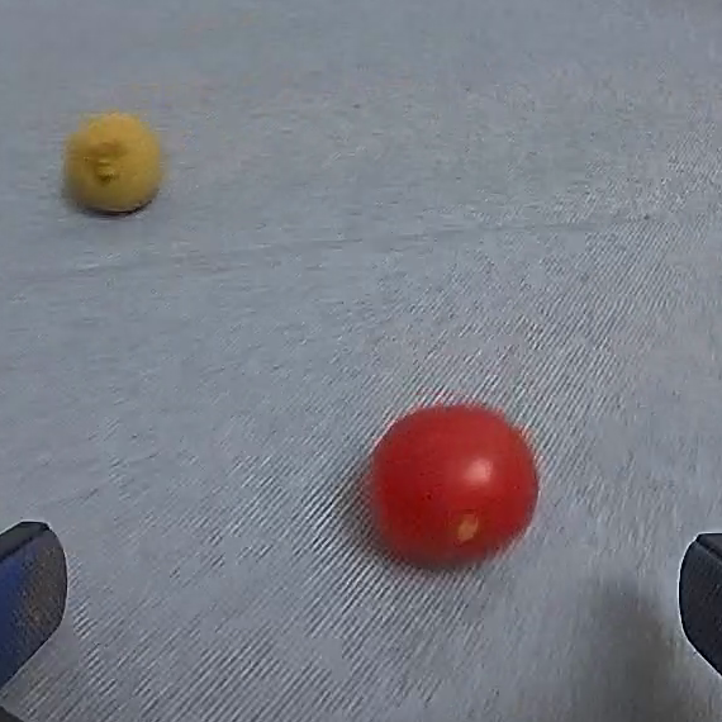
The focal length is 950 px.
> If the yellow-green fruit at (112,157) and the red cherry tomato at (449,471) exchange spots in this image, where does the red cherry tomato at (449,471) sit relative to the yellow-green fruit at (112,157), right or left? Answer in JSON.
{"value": "left"}
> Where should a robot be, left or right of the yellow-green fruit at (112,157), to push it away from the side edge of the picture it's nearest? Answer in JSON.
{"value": "left"}
